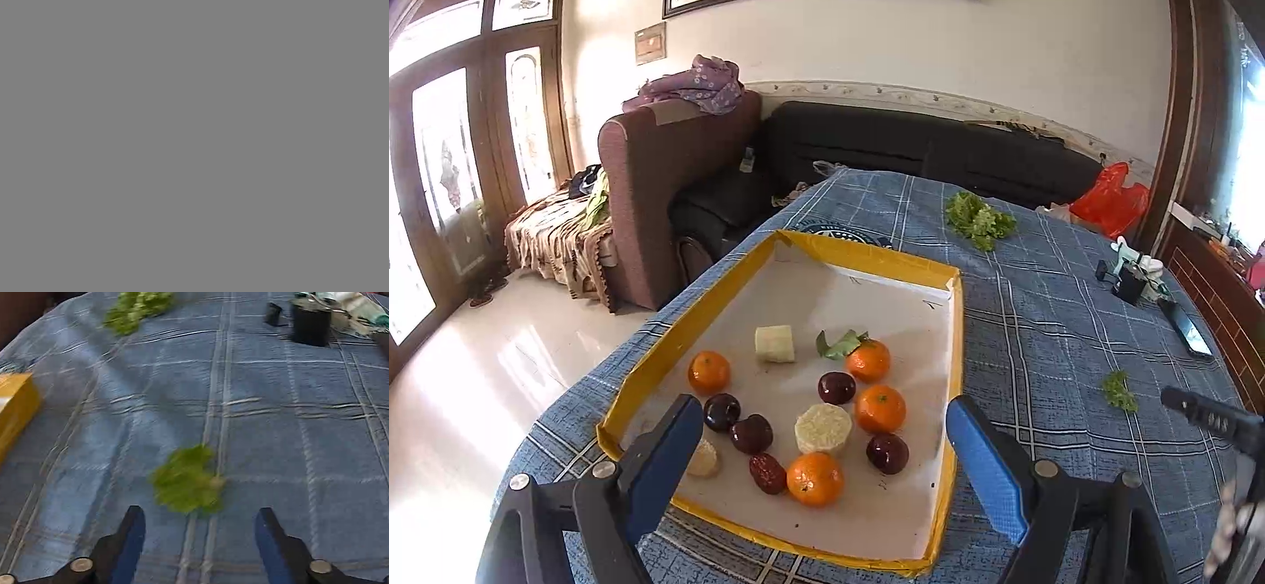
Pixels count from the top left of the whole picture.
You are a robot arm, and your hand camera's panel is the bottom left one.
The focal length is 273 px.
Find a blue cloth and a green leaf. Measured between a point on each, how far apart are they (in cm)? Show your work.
Blue cloth: pixel (335, 469), depth ≈ 19.9 cm
Green leaf: pixel (190, 480), depth ≈ 20.3 cm
Offset in the image plane ≈ 11.7 cm
Depth offset = 20.3 − 19.9 = 0.4 cm
Distance = √(offset in the image plane² + depth offset²) = √(11.7² + 0.4²) = 11.7 cm
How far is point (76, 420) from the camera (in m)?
0.277
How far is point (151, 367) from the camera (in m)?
0.321
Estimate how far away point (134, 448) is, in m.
0.239
